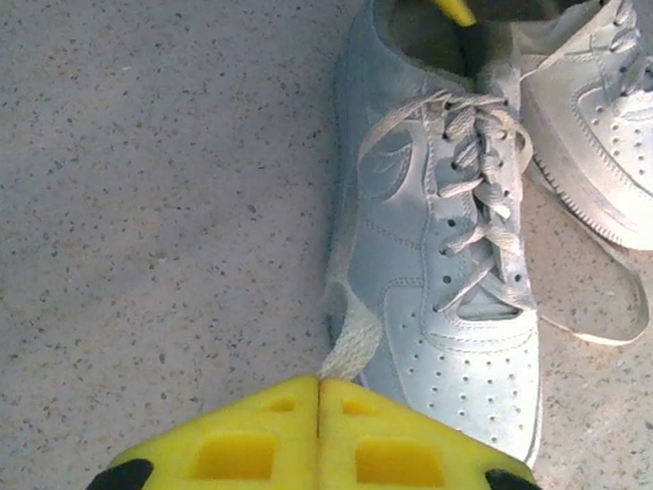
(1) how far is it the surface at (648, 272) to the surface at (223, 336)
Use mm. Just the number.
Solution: 262
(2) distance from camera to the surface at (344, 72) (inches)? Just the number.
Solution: 11.6
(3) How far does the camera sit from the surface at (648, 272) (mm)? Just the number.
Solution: 335
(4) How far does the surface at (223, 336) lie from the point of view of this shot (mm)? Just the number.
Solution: 284
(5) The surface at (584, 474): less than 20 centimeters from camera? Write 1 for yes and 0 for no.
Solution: 0
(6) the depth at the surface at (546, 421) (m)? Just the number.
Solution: 0.299
